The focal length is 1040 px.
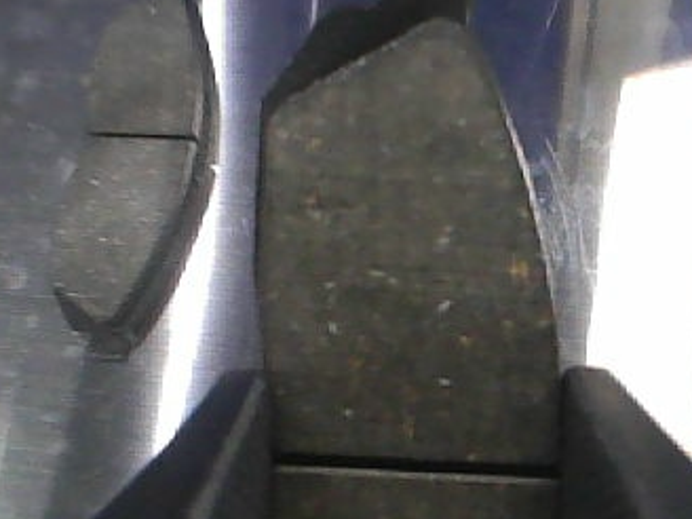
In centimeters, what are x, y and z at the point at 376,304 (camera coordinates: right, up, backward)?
(0.4, -0.5, -11.9)

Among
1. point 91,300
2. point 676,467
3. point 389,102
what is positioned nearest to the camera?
point 676,467

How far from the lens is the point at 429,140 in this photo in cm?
11.6

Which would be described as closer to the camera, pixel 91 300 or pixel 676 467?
pixel 676 467

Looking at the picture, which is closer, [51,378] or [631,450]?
[631,450]

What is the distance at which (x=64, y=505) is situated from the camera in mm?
285

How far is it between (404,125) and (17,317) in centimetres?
21.4

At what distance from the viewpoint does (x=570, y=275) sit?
28.5 centimetres

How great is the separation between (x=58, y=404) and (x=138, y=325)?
0.096 feet

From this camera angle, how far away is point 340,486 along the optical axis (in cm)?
12.0

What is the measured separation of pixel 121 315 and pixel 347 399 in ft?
0.601

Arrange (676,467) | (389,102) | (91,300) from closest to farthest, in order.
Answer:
(676,467)
(389,102)
(91,300)

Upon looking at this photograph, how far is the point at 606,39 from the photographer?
30.7 centimetres

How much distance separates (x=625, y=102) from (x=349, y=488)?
20.9 cm

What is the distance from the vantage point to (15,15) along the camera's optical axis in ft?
1.107

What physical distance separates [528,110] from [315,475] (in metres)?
0.203

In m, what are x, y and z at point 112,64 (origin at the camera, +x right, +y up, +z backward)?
(-0.070, 0.059, -0.316)

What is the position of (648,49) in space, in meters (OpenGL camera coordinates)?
(0.090, 0.063, -0.304)

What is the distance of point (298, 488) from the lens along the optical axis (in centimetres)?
12.1

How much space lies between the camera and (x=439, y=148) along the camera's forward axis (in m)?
0.116

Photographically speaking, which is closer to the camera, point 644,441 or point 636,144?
point 644,441

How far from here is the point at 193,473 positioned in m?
0.097

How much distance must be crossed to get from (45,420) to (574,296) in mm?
147
